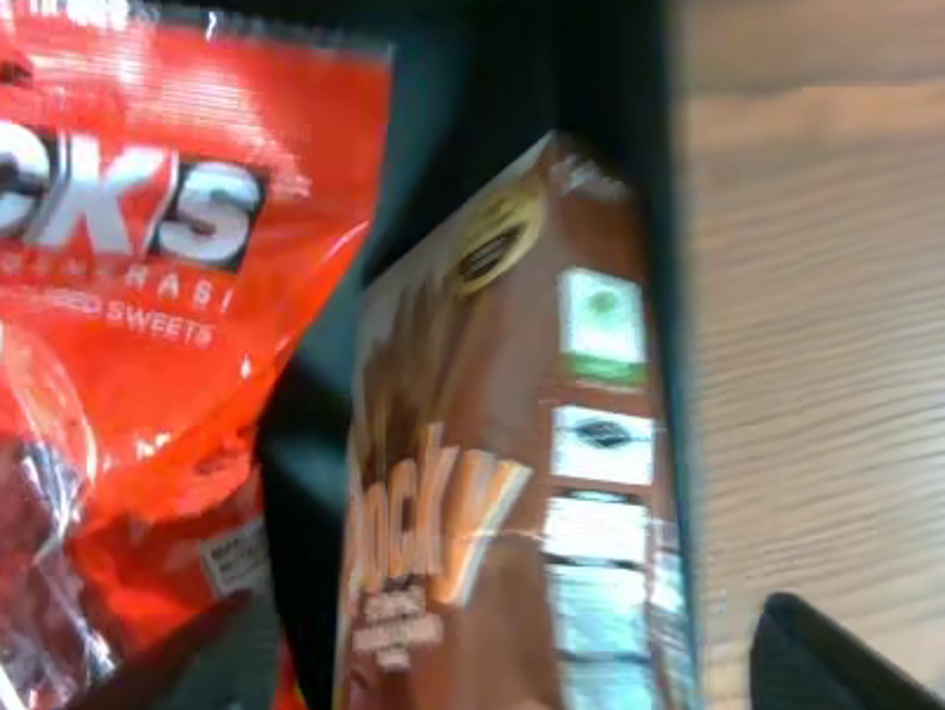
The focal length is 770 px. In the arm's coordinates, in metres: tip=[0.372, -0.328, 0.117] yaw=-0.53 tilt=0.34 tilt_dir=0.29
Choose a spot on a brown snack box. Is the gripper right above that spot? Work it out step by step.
Brown snack box: at (513, 619)
Where the gripper would land: (458, 530)
Error right in the picture ≈ 0.007 m
Error up in the picture ≈ -0.011 m
Picture right, in the arm's axes = (cos(yaw), sin(yaw)) = (cos(-0.53), sin(-0.53)) = (0.863, -0.506)
Picture up, in the arm's axes = (-sin(yaw), cos(yaw)) = (0.506, 0.863)
Move = error right × picture right + error up × picture up = 0.007 × (0.863, -0.506) + (-0.011) × (0.506, 0.863) = (0.000, -0.013) m
New position = tip + move = (0.372, -0.328) + (0.000, -0.013) = (0.372, -0.341) m
Distance to move = √(0.000² + (-0.013)²) = 0.013 m
Lined up (within 0.02 m)? 0.013 < 0.02, so yes
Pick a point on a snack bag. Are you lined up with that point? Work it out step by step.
Snack bag: at (64, 170)
Where the gripper would land: (458, 530)
Error right in the picture ≈ -0.060 m
Error up in the picture ≈ 0.057 m
Picture right, in the arm's axes = (cos(yaw), sin(yaw)) = (cos(-0.53), sin(-0.53)) = (0.863, -0.506)
Picture up, in the arm's axes = (-sin(yaw), cos(yaw)) = (0.506, 0.863)
Move = error right × picture right + error up × picture up = -0.060 × (0.863, -0.506) + 0.057 × (0.506, 0.863) = (-0.023, 0.080) m
New position = tip + move = (0.372, -0.328) + (-0.023, 0.080) = (0.349, -0.248) m
Distance to move = √((-0.023)² + 0.080²) = 0.083 m
Lined up (within 0.02 m)? 0.083 ≥ 0.02, so no
